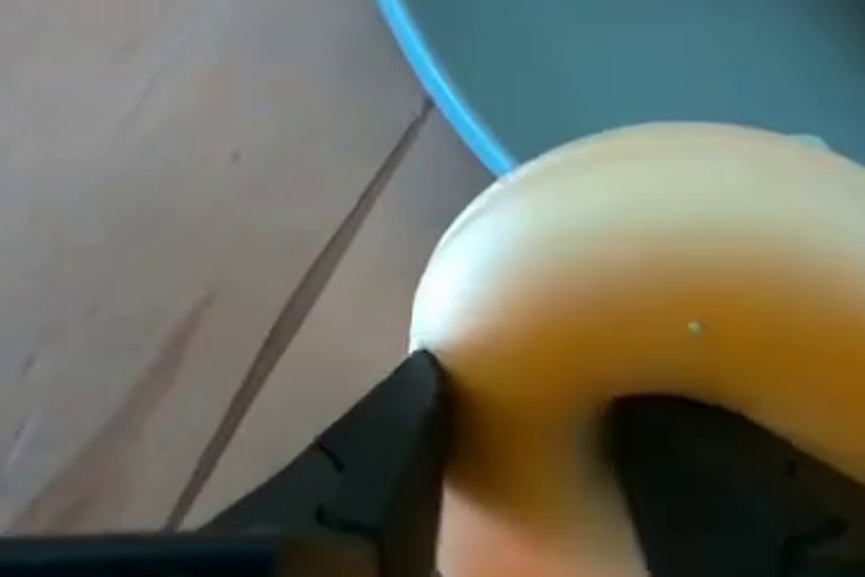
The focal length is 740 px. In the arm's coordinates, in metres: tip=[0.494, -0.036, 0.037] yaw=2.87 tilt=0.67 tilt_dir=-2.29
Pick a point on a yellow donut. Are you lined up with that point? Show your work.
Yellow donut: at (689, 261)
Spot straight below the gripper: (540, 387)
Offset right in the image ≈ 0.002 m
Offset up in the image ≈ 0.011 m
Image right, in the arm's axes = (cos(yaw), sin(yaw)) = (cos(2.87), sin(2.87)) = (-0.963, 0.268)
Image up, in the arm's axes = (-sin(yaw), cos(yaw)) = (-0.268, -0.963)
Move = offset right * image right + offset up * image up = 0.002 * (-0.963, 0.268) + 0.011 * (-0.268, -0.963) = (-0.005, -0.010) m
New position = tip + move = (0.494, -0.036) + (-0.005, -0.010) = (0.489, -0.046) m
Length of the move = sqrt((-0.005)^2 + (-0.010)^2) = 0.011 m
Lined up (within 0.02 m)? 0.011 < 0.02, so yes
